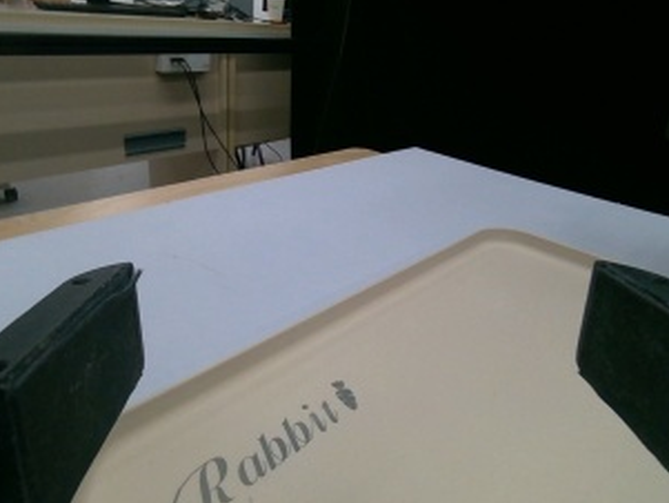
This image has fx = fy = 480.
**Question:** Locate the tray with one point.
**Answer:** 505,354

